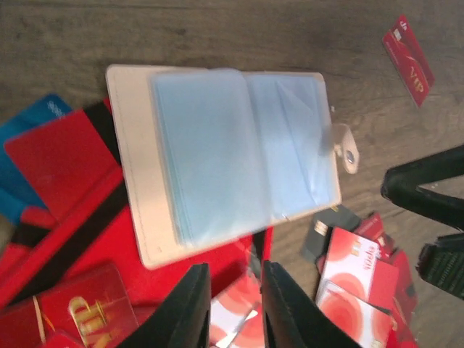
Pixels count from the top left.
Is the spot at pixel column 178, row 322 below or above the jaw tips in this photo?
below
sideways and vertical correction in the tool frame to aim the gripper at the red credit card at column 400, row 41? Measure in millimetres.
right 169 mm and up 76 mm
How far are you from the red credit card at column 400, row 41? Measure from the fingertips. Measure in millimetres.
around 310 mm
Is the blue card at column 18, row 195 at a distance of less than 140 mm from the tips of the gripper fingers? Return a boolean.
true
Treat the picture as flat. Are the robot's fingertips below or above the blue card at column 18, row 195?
below
